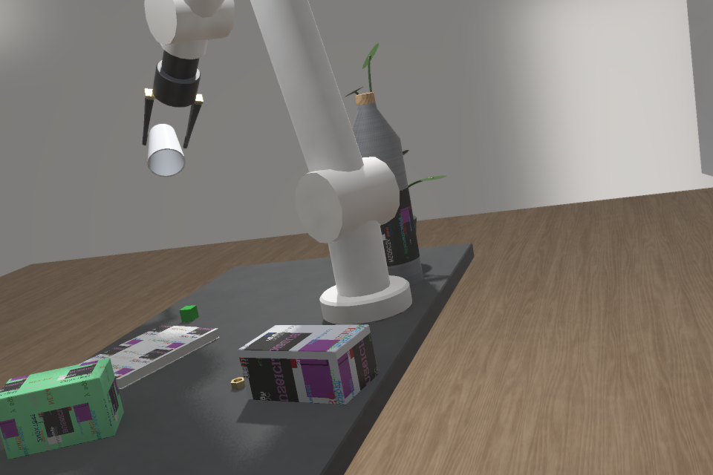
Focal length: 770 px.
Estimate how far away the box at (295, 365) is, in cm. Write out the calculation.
Actual size ≈ 15.5 cm
Endpoints: (241, 365), (376, 365)
Apparent size = 376 - 241 = 135 px
Distance = focal length × actual size / apparent size = 770 × 15.5 / 135 = 88.4 cm
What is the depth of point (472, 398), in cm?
259.9
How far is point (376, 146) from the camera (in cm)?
118.1
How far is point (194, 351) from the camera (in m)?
1.104
